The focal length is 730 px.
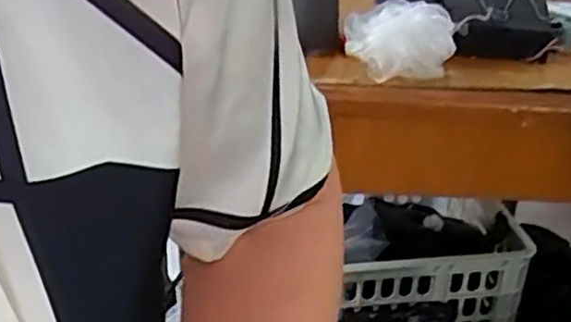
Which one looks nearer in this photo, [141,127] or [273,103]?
[141,127]

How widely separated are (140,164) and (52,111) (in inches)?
1.33

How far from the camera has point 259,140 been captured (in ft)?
1.014

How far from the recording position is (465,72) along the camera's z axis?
68.0 centimetres

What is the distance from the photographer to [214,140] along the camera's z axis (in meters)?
0.291

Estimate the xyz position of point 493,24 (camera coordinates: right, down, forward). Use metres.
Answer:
(0.211, -0.137, 0.740)

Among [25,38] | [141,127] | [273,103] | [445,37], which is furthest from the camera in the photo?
[445,37]

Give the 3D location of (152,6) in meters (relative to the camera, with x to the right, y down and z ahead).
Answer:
(-0.038, -0.044, 0.213)

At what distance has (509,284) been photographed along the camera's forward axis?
3.238 ft

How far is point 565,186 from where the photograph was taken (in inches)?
28.14

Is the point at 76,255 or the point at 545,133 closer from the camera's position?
the point at 76,255

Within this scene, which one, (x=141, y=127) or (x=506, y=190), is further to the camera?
(x=506, y=190)

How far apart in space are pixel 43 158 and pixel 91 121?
1.9 centimetres

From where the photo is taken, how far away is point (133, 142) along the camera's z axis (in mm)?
221

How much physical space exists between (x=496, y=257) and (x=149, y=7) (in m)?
0.828

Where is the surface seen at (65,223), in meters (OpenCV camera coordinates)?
(-0.062, 0.018, 0.206)

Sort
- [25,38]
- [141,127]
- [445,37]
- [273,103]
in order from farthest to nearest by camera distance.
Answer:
[445,37] → [273,103] → [141,127] → [25,38]

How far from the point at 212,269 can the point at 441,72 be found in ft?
1.259

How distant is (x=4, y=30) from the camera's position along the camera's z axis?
187 mm

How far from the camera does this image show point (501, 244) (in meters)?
1.014

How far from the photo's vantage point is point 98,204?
0.216 metres

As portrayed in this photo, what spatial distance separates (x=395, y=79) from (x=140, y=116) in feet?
1.593

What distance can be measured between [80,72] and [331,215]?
18.5cm
